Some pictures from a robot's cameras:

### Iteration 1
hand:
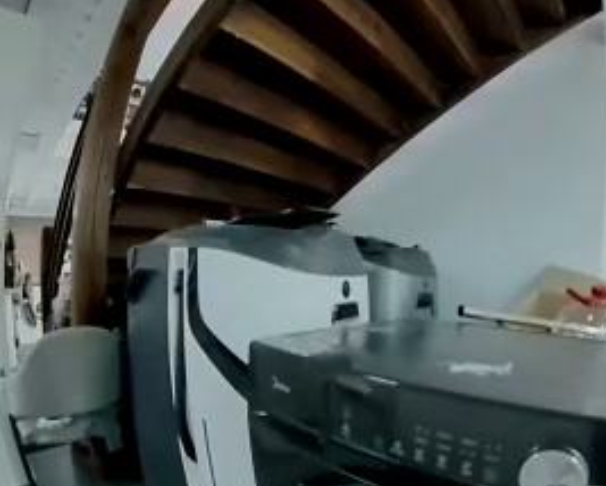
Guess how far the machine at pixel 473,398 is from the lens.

27.4 centimetres

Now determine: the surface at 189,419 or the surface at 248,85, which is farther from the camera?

The surface at 248,85

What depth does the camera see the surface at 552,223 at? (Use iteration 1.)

139.7 centimetres

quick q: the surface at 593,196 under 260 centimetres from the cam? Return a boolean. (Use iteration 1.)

True


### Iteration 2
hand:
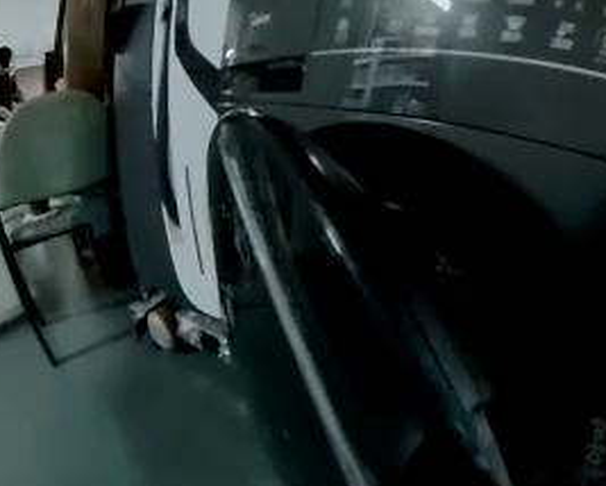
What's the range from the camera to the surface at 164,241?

91.8 centimetres

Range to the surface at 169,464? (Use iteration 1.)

93.5 centimetres

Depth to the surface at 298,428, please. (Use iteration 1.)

45.6 centimetres

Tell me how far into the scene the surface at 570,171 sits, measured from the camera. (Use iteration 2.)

14.2 centimetres

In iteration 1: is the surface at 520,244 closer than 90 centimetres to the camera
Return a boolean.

False

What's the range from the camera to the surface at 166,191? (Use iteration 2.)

85.2 centimetres

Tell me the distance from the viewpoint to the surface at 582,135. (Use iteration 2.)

13.5 centimetres

